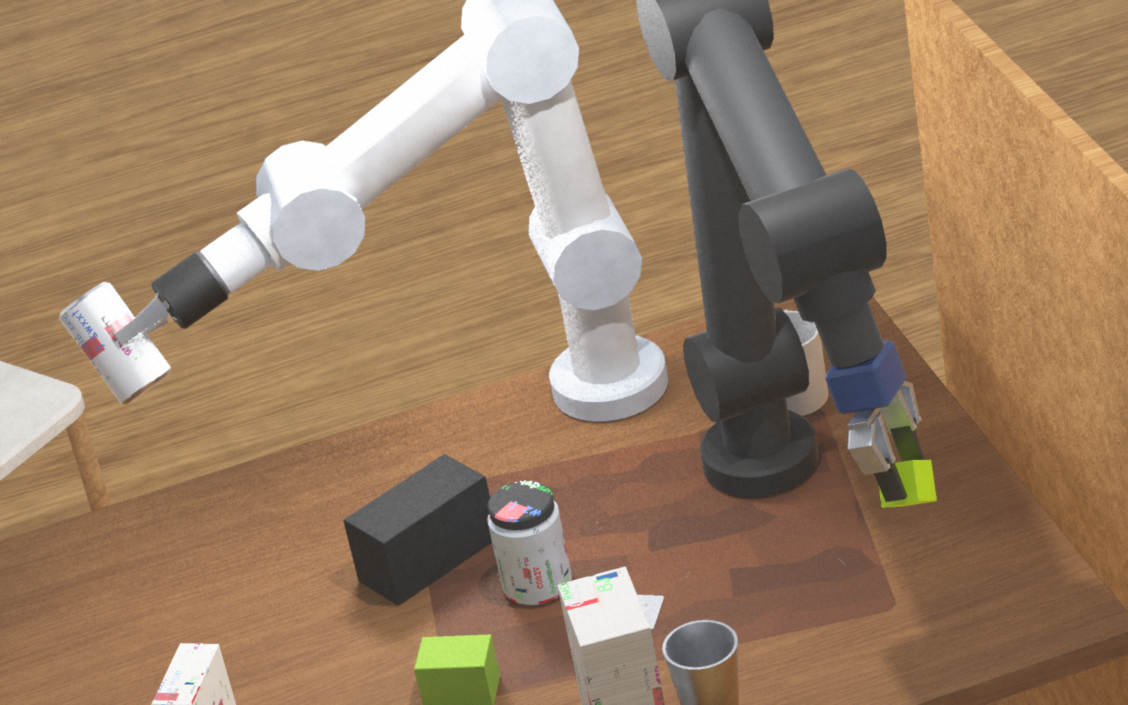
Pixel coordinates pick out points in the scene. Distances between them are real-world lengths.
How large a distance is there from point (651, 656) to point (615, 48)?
2.86m

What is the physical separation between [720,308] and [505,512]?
308 mm

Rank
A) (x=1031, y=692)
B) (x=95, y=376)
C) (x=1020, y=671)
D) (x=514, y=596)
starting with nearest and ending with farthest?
1. (x=1020, y=671)
2. (x=514, y=596)
3. (x=1031, y=692)
4. (x=95, y=376)

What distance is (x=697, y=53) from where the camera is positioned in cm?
301.2

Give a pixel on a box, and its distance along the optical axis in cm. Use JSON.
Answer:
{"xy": [419, 529], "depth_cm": 330.2}

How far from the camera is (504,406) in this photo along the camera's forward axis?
3.59 metres

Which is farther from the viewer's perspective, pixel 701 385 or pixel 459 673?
pixel 701 385

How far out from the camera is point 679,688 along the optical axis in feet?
9.97

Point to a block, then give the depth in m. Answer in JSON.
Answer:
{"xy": [915, 483], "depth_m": 2.929}

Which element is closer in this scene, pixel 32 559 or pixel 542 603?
pixel 542 603

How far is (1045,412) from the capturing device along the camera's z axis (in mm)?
3530

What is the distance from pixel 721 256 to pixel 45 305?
231.1cm

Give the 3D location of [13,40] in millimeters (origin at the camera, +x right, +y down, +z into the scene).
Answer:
(-1075, -608, 6115)

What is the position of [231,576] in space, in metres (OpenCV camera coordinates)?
(-0.362, 0.244, 3.410)

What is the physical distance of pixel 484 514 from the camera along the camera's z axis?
3.36 meters

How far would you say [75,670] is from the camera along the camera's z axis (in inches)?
130.62

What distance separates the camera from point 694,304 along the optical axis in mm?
4971

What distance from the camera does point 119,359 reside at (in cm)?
335.6

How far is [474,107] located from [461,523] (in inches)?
17.49
